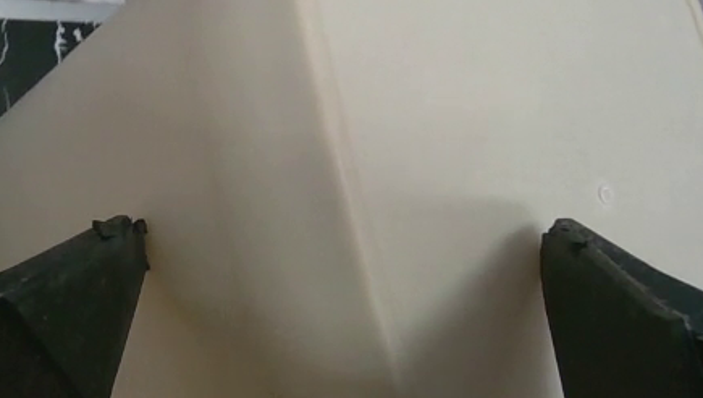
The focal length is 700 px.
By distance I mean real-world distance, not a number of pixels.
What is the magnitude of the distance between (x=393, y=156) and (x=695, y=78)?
0.381 feet

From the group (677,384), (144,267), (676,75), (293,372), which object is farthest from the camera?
(676,75)

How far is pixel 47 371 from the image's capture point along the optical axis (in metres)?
0.108

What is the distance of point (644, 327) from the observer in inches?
3.71

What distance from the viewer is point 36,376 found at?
0.105 meters

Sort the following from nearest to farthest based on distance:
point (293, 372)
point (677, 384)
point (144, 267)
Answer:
point (677, 384)
point (293, 372)
point (144, 267)

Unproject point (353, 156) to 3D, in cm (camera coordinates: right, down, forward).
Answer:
(0.0, -0.7, 12.0)

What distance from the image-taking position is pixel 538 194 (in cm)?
14.5

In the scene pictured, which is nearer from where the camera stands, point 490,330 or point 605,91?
point 490,330

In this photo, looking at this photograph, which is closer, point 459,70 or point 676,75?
point 459,70

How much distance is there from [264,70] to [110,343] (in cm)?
5.8

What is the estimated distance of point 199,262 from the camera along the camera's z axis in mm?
137

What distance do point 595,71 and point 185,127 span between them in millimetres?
96

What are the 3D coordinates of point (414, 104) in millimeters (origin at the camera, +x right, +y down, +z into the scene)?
(12, -18, 129)

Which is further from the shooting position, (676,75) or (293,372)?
(676,75)

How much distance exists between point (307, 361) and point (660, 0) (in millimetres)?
143

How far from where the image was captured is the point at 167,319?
0.149 meters

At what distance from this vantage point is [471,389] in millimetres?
126

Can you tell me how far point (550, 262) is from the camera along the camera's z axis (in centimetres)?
13.9

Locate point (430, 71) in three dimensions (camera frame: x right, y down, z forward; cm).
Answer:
(1.5, -2.4, 13.3)

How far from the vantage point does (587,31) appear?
0.544 feet

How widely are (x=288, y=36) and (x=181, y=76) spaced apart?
0.089 ft
